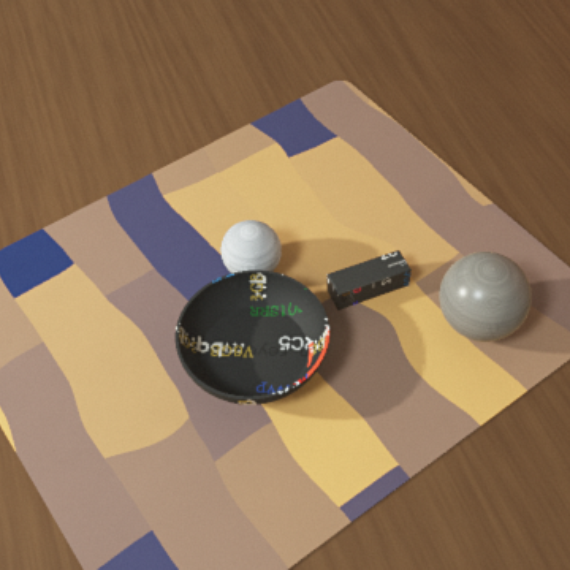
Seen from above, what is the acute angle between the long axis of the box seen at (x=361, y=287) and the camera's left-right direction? 22°
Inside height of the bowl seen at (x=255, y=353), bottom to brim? 22 mm
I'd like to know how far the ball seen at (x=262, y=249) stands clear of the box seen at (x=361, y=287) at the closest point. 34 mm
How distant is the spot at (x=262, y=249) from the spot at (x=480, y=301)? 144 mm
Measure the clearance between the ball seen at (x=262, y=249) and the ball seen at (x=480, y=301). 108 mm
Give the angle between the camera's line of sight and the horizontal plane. 53°
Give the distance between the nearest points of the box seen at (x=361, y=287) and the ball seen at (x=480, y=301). 25 mm
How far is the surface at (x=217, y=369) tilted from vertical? 90°
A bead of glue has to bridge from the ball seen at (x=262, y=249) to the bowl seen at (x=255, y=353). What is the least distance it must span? 5 mm
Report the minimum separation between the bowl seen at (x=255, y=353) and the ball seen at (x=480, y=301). 72 mm
